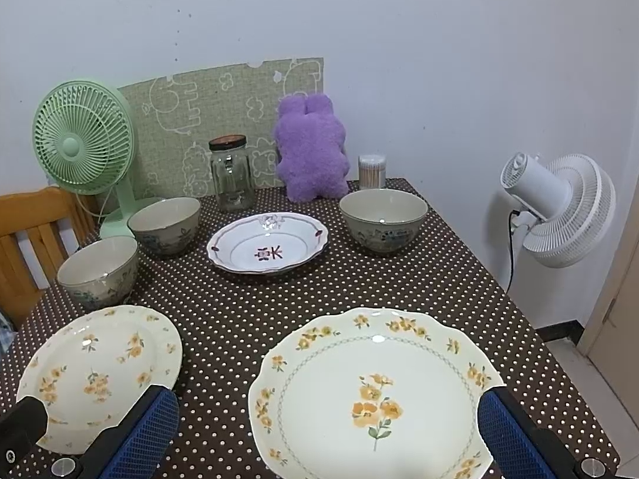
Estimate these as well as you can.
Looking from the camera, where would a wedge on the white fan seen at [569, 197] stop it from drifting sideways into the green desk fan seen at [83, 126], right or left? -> left
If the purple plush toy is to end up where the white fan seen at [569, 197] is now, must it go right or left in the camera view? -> right
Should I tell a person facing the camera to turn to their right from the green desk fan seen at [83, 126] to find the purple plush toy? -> no
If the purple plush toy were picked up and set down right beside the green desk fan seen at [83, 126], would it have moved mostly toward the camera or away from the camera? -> toward the camera
